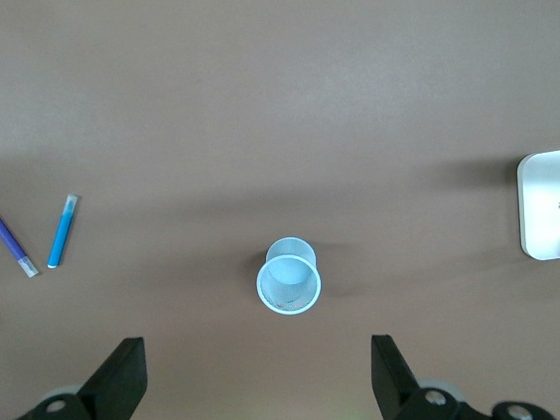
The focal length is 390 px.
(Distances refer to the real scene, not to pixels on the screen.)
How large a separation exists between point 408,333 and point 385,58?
1.465 ft

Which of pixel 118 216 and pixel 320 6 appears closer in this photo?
pixel 320 6

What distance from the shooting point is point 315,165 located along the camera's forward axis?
603 mm

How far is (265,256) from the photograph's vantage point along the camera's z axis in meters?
0.639

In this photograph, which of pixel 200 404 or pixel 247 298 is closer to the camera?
pixel 247 298

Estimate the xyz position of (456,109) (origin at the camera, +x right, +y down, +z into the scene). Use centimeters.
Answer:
(26.7, -15.2, 57.2)

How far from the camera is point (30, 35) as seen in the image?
593 millimetres

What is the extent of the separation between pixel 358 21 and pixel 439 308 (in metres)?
0.472

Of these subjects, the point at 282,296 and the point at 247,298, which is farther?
the point at 247,298

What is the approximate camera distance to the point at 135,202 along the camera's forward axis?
63.5 cm

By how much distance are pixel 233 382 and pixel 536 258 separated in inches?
21.46

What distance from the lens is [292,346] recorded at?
0.667 m

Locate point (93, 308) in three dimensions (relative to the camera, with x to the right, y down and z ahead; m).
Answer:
(-0.327, 0.173, 0.678)

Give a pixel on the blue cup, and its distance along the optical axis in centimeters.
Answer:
[288, 280], 62.9 centimeters

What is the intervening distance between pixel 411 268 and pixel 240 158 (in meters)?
0.329

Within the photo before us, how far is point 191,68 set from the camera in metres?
0.587

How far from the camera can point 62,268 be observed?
667 mm

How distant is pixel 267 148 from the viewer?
1.978ft
